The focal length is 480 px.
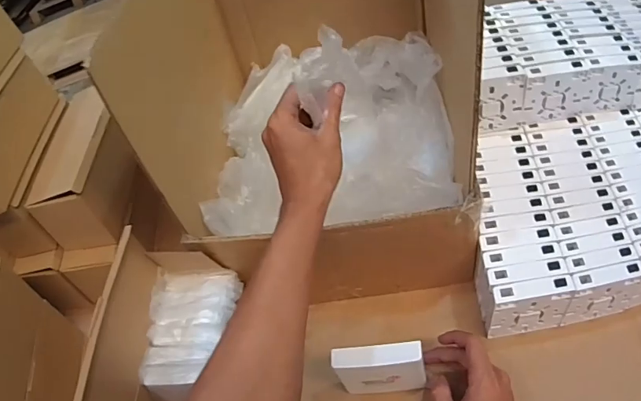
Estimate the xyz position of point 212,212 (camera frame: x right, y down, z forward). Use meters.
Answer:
(-0.116, 0.013, 0.510)

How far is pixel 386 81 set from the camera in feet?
1.92

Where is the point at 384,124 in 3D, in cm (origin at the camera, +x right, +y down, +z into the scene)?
(8.1, -9.6, 60.5)

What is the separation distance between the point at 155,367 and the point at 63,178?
238 millimetres

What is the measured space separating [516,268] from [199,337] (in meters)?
0.33

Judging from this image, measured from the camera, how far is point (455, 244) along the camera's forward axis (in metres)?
0.49

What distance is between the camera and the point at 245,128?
1.885ft

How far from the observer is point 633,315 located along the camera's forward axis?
47.5cm

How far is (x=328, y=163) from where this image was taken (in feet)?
1.43

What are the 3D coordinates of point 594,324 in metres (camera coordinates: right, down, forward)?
(0.314, 0.151, 0.486)

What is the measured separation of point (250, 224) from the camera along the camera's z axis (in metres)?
0.54

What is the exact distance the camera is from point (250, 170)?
53.9 cm

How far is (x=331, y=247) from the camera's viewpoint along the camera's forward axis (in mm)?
508

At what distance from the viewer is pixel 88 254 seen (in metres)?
0.59
